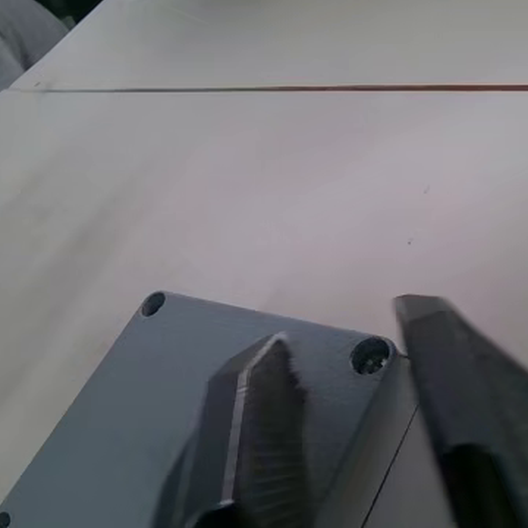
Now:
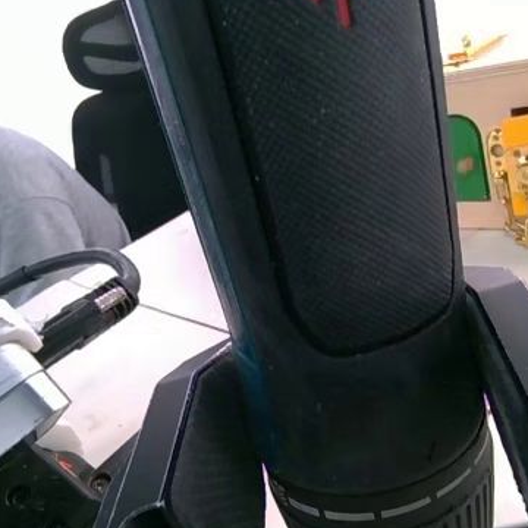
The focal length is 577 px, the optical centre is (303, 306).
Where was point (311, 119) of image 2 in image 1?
moved
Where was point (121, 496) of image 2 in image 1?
on the gripper
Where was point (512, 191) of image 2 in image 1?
out of view
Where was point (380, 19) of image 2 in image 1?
moved
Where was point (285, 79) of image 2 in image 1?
moved
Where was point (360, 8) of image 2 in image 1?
moved
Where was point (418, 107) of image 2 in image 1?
moved
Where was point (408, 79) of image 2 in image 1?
out of view
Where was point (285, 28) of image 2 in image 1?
moved
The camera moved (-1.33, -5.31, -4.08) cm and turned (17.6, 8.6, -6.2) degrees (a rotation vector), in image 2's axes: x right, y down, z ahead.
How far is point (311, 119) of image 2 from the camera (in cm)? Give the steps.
Same point in image 1: it moved, so can't triangulate
Depth by eye: about 5.9 cm
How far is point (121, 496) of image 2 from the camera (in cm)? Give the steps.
Same point in image 1: it moves with the camera, so can't triangulate
Depth by eye: about 6.4 cm
